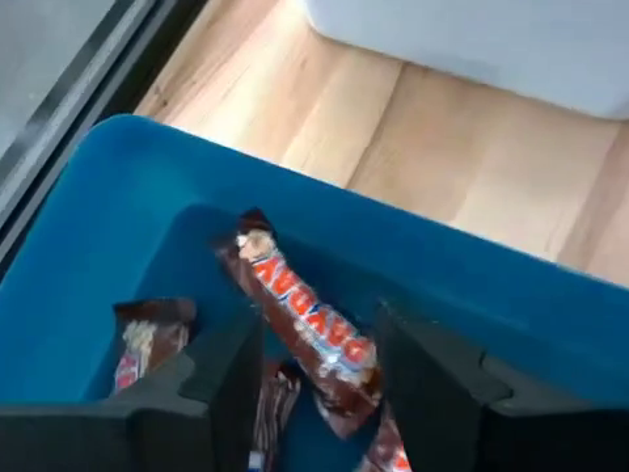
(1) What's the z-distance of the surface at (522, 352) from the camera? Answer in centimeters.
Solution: 17.4 centimeters.
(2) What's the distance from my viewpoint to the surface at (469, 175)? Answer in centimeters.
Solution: 20.0 centimeters.
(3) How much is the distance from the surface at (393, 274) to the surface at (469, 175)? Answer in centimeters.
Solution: 6.0 centimeters.
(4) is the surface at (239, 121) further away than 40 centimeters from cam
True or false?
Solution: False.
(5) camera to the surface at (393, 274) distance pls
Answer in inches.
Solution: 7.3 inches.
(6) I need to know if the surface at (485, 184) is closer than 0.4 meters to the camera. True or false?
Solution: True.
